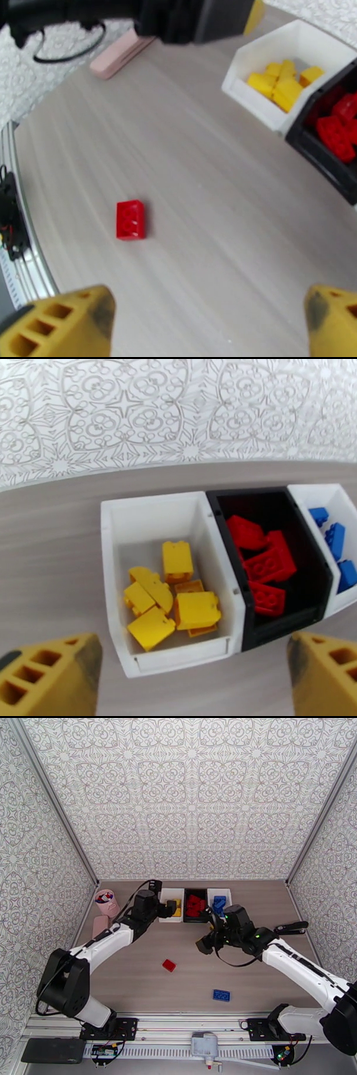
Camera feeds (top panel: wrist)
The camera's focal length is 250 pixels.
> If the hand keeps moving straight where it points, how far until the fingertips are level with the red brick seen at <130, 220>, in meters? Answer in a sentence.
The approach depth from the fingertips to the red brick seen at <130, 220> is about 0.181 m.
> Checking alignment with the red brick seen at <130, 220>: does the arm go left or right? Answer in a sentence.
For alignment with the red brick seen at <130, 220>, the direction of travel is left.
